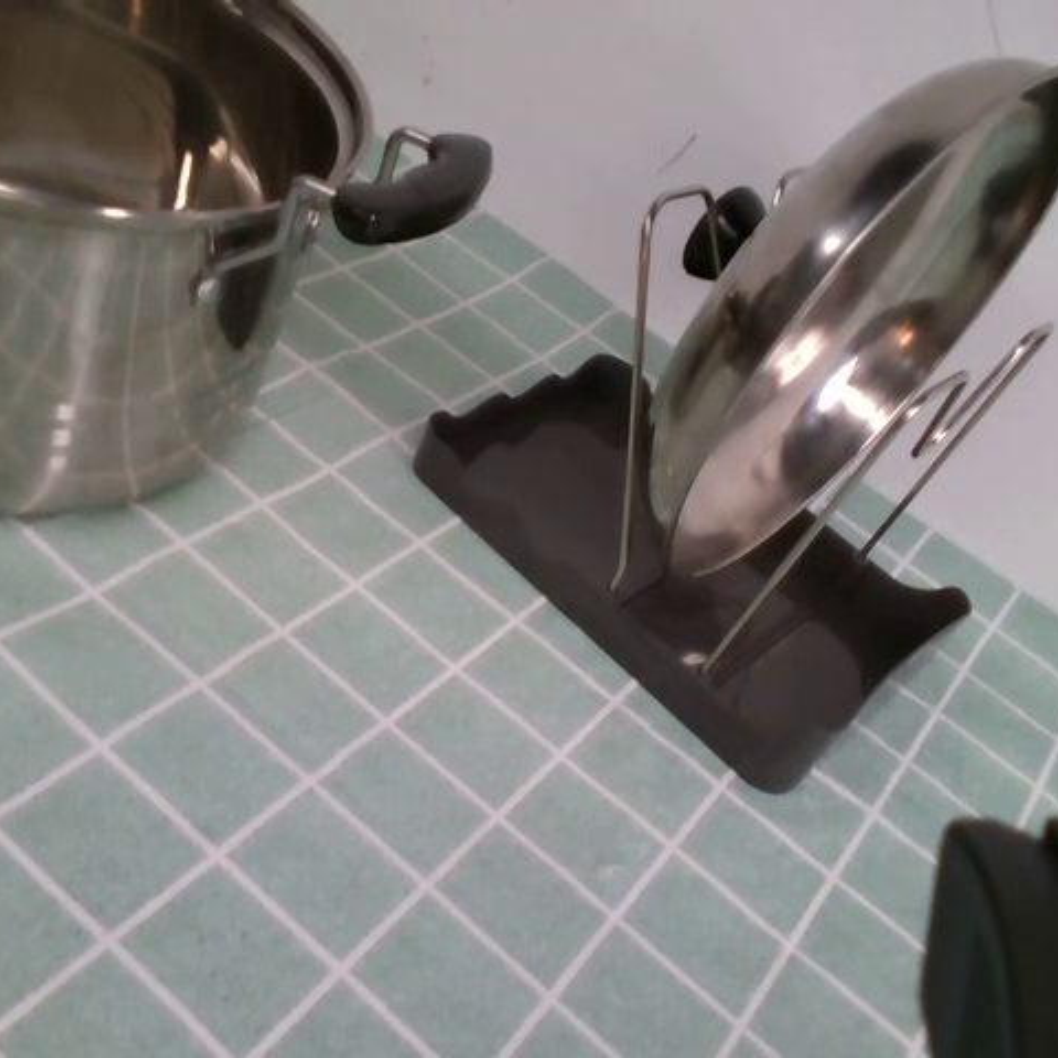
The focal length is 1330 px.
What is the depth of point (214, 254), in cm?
38.3
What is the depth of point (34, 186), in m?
0.498
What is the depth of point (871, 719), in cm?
54.3
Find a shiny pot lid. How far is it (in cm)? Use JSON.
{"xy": [739, 395], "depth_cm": 40.4}
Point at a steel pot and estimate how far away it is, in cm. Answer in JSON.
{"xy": [122, 232], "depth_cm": 35.5}
